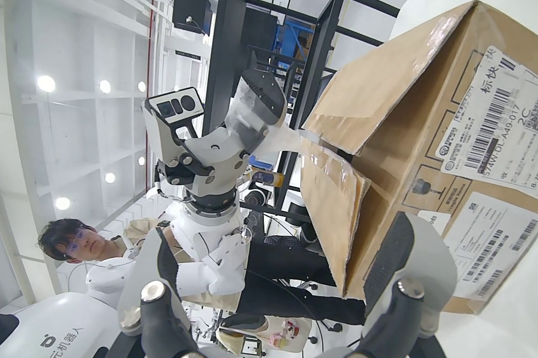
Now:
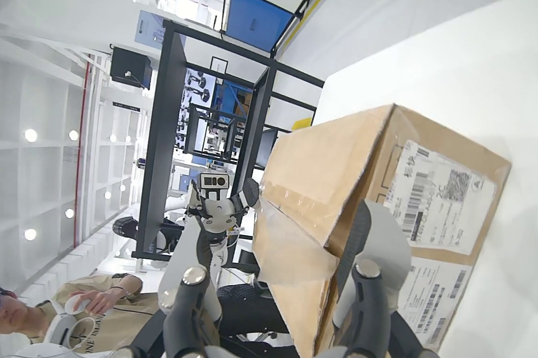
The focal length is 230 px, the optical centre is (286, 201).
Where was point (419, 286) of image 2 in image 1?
[477, 228]
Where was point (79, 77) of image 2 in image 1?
[144, 26]
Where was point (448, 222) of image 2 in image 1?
[527, 157]
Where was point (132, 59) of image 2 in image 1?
[193, 2]
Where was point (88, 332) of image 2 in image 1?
hidden
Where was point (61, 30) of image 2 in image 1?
out of view
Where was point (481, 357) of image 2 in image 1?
[535, 315]
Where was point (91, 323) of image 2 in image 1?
hidden
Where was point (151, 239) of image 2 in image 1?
hidden
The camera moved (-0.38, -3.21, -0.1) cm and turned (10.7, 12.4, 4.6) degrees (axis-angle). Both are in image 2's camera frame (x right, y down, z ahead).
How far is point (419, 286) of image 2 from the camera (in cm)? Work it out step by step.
Match in image 1: (477, 228)
Lens distortion: too large to triangulate
Depth ≈ 21.2 cm
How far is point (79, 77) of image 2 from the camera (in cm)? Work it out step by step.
Match in image 1: (144, 26)
Lens distortion: too large to triangulate
Depth ≈ 404.9 cm
